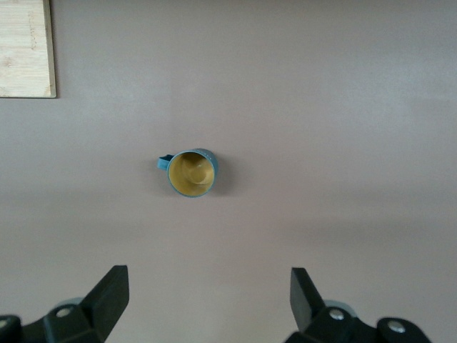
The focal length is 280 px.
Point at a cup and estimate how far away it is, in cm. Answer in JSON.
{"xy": [192, 174], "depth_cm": 55.8}
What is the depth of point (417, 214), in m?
0.555
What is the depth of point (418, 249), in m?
0.565
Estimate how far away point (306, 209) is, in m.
0.564
